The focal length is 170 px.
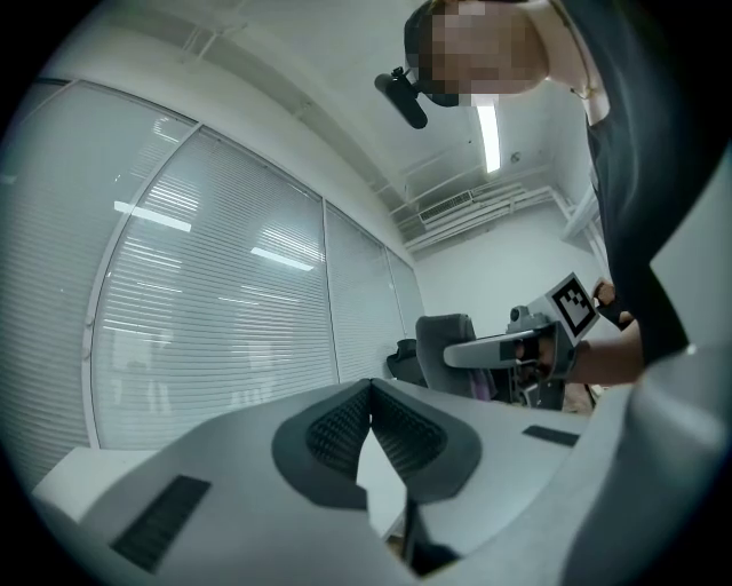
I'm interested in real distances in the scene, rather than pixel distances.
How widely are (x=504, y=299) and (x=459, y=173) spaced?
1931 millimetres

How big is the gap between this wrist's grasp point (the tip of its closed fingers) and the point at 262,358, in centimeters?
70.4

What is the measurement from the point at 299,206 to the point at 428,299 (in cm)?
225.1

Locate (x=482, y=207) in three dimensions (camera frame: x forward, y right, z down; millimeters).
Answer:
(2067, 1737, -1229)

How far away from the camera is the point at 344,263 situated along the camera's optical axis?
4.201 ft

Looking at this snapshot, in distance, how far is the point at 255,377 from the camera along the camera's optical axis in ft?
1.894

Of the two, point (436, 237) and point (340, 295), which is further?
point (436, 237)

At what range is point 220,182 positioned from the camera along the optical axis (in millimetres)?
624

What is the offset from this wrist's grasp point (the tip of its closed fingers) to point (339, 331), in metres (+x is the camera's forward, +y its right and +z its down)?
(0.913, -0.153, 0.187)

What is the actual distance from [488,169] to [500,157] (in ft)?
0.639

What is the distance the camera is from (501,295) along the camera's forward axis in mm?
2058

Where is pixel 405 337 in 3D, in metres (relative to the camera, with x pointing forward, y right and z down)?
(1.740, 0.445, 0.475)

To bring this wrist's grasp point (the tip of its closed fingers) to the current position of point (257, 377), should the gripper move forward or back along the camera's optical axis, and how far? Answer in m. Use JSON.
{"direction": "forward", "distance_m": 0.476}

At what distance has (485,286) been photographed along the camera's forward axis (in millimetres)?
2206

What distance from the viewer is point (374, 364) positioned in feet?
3.909

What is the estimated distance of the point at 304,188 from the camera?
1.164 metres

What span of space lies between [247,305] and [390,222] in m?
2.335

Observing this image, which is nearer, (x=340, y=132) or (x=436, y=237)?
(x=340, y=132)

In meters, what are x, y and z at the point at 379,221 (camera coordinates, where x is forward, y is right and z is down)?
(2.118, 0.209, -0.909)

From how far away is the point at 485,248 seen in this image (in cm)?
229.2

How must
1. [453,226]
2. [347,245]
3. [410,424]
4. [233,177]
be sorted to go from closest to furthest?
1. [410,424]
2. [233,177]
3. [347,245]
4. [453,226]

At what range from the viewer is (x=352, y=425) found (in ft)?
0.254

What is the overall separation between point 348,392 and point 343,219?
5.164 ft

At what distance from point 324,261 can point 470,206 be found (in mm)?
2340

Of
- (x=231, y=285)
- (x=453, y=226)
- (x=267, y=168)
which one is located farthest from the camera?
(x=453, y=226)

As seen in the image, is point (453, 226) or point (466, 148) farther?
point (453, 226)

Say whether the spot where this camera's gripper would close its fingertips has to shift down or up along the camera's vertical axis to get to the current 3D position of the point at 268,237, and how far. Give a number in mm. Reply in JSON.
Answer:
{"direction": "up", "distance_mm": 338}
